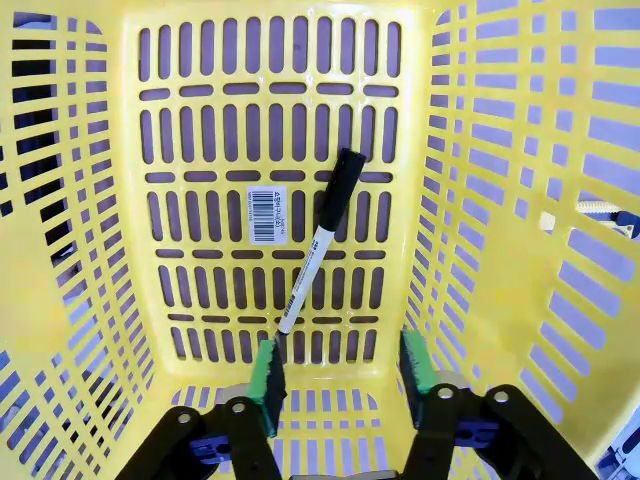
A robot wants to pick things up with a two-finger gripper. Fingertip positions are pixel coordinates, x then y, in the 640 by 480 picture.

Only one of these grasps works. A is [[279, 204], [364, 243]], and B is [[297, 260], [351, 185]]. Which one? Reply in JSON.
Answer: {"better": "A", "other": "too_narrow"}

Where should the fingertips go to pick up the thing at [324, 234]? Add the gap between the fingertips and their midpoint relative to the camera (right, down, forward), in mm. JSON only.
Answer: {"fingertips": [[289, 247], [335, 262]], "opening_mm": 32, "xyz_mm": [-3, 8, 236]}

